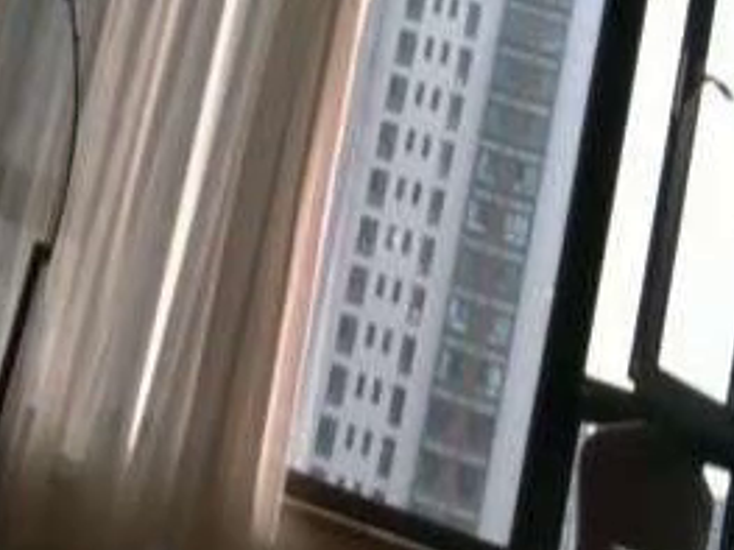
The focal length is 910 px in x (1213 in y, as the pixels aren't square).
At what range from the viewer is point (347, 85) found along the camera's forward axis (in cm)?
261.0

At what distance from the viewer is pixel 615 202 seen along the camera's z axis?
278.7 cm

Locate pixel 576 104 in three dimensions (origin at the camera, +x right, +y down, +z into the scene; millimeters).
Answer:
(648, -399, 2842)

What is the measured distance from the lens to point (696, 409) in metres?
2.641

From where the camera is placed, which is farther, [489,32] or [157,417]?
[489,32]

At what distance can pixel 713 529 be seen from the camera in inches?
103.22

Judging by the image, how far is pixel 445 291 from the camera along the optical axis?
2.756 meters

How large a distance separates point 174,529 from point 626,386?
4.386 ft

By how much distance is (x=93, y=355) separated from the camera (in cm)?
249.4

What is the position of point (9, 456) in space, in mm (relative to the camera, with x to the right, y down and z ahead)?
(-971, 368, 2431)

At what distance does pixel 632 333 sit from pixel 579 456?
0.392 metres

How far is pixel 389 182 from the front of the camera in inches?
110.67

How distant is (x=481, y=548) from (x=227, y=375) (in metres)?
0.803

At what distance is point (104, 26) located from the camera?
2688mm

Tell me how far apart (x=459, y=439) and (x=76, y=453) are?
108.6 cm

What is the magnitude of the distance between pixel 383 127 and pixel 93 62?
890 millimetres

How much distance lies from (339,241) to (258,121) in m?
0.380

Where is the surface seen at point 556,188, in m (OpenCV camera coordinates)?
(0.578, -0.200, 2.801)

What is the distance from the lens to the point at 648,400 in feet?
8.299
